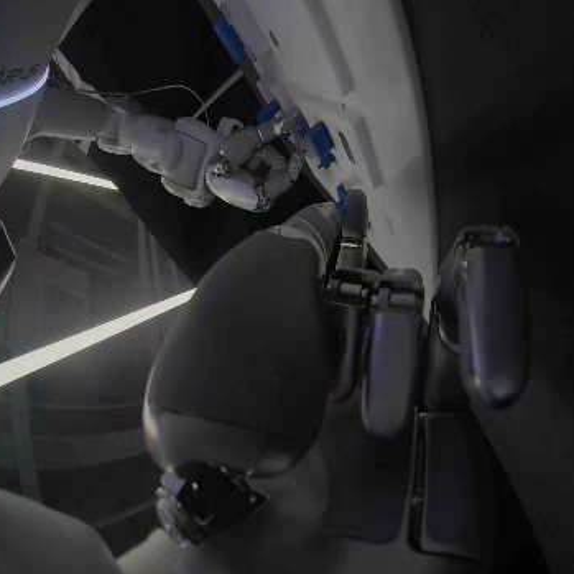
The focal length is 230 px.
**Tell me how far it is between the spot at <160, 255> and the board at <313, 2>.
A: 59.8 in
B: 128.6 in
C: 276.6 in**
B: 128.6 in

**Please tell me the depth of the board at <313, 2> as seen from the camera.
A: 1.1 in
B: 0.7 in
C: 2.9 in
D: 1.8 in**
C: 2.9 in

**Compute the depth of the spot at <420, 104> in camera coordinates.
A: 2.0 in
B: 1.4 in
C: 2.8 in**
C: 2.8 in

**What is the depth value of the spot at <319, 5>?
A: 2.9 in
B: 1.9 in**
A: 2.9 in

